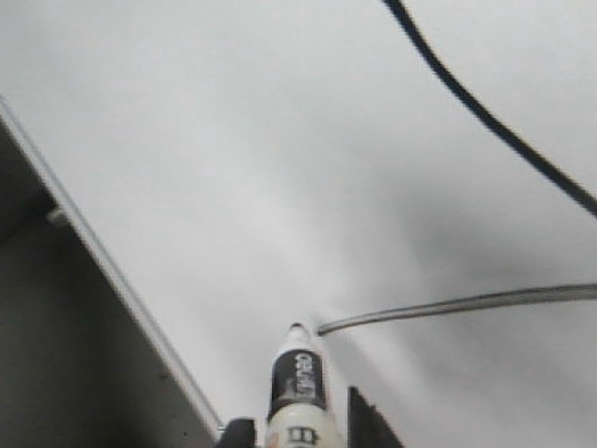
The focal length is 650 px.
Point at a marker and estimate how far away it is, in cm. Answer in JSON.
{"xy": [303, 436], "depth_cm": 10.3}
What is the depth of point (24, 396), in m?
1.107
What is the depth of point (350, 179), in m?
0.188
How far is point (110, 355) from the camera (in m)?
1.107
